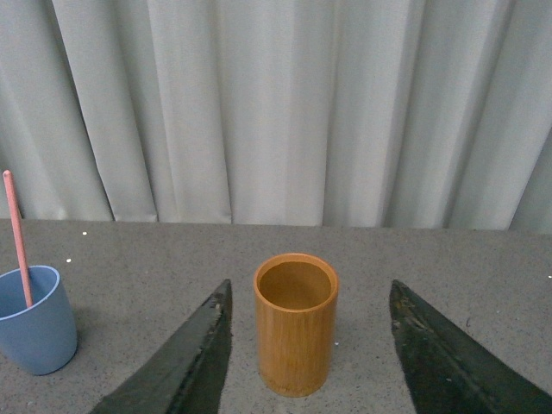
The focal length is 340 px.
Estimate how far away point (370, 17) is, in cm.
48.4
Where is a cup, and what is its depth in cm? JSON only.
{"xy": [296, 285], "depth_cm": 37.1}
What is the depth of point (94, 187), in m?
0.611
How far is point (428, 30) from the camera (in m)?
0.506
